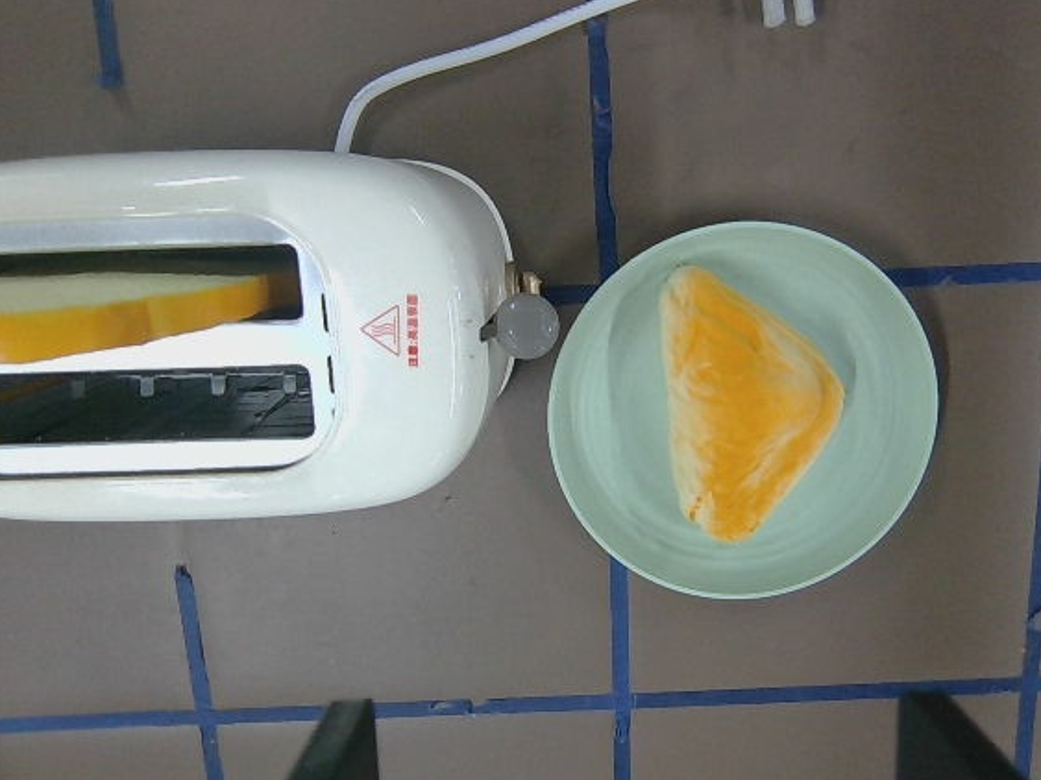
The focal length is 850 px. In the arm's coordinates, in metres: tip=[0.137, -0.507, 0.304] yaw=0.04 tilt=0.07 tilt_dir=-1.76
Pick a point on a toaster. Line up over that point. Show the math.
Toaster: pixel (339, 402)
Spot straight below the gripper: (600, 421)
Offset right in the picture ≈ -0.095 m
Offset up in the picture ≈ 0.037 m
Picture right, in the arm's axes = (cos(yaw), sin(yaw)) = (cos(0.04), sin(0.04)) = (0.999, 0.040)
Picture up, in the arm's axes = (-sin(yaw), cos(yaw)) = (-0.040, 0.999)
Move = offset right × picture right + offset up × picture up = -0.095 × (0.999, 0.040) + 0.037 × (-0.040, 0.999) = (-0.096, 0.033) m
New position = tip + move = (0.137, -0.507) + (-0.096, 0.033) = (0.041, -0.474) m
Length of the move = √((-0.096)² + 0.033²) = 0.102 m
Lined up before the move (within 0.02 m)? 0.102 ≥ 0.02, so no
